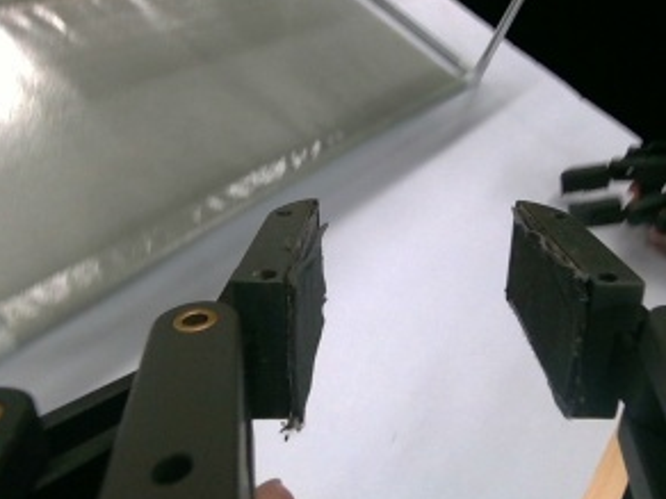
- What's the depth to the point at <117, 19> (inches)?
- About 16.2 inches from the camera.
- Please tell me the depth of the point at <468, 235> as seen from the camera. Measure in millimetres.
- Roughly 372 millimetres.
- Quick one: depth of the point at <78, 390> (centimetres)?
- It's roughly 25.2 centimetres from the lens.
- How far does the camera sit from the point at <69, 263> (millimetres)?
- 287 millimetres, roughly.
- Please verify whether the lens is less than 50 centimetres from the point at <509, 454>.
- Yep.
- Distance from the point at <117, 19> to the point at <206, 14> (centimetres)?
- They're about 7.2 centimetres apart.
